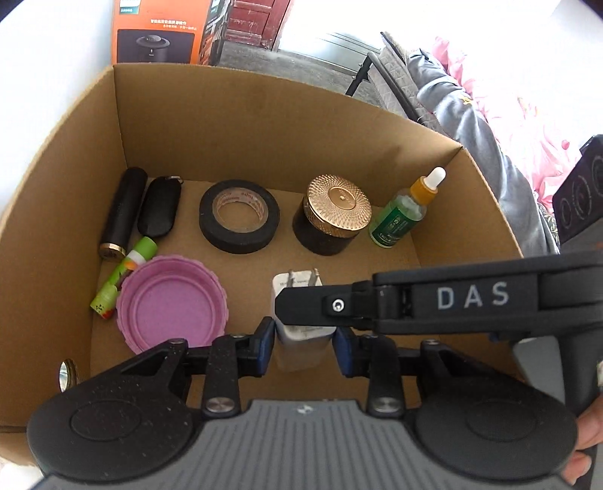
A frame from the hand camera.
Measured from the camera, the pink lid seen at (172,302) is 17.2 centimetres away.
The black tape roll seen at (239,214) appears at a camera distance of 22.8 centimetres.
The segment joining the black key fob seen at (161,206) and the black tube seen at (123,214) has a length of 3.3 centimetres.
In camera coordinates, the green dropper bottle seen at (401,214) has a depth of 24.0 centimetres.
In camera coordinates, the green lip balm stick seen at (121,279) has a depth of 15.9 centimetres.
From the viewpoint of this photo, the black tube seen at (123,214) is 17.7 centimetres away.
